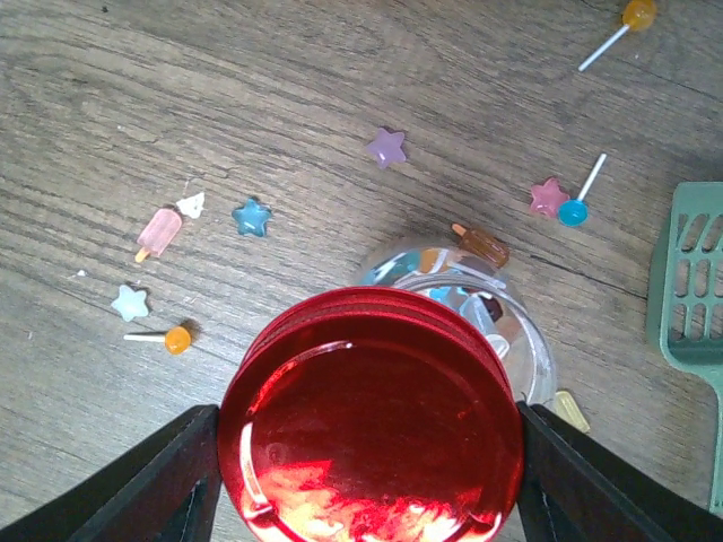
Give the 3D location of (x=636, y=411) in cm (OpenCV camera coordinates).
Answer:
(16.2, 8.2, 25.5)

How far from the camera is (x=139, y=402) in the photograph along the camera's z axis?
0.880 ft

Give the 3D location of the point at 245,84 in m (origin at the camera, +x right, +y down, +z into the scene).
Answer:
(-0.063, -0.103, 0.242)

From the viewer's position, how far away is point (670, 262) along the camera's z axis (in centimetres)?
22.2

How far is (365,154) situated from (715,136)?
0.617 feet

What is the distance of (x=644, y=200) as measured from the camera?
0.240 m

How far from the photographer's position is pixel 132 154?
0.817 feet

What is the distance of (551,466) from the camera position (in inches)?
3.03

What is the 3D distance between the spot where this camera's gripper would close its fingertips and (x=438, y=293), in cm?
7.7

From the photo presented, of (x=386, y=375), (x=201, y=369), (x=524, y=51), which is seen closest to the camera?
(x=386, y=375)

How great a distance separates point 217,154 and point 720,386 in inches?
11.69

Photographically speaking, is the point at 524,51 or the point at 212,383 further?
the point at 212,383

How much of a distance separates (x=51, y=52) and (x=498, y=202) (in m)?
0.263

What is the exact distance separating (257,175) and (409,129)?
8.9 centimetres

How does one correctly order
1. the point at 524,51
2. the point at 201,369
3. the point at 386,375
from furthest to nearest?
the point at 201,369 > the point at 524,51 > the point at 386,375

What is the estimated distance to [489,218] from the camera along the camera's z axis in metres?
0.245

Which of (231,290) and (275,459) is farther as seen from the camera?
(231,290)

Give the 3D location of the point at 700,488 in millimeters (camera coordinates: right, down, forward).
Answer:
(202, 129, 259)

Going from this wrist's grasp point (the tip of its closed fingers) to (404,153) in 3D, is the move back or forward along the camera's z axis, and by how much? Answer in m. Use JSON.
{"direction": "forward", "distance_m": 0.147}

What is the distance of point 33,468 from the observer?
27.7 cm

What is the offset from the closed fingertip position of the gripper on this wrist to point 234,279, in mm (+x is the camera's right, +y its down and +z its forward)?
(-74, -29, 161)

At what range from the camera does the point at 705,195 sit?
0.218 meters

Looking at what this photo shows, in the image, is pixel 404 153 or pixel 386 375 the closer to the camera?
pixel 386 375

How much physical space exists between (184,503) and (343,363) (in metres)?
0.039

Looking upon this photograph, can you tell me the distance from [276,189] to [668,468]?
0.925 ft

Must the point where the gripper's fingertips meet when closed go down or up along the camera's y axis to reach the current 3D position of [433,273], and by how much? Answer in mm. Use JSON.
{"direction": "up", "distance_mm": 33}

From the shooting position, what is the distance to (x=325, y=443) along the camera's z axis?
0.283 feet
